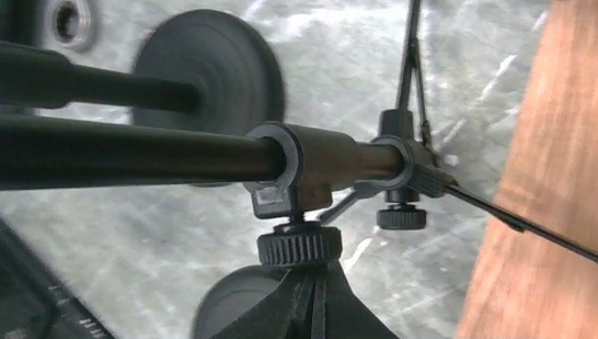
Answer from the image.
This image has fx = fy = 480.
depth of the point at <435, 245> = 259mm
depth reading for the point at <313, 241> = 119mm
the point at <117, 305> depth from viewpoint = 359mm
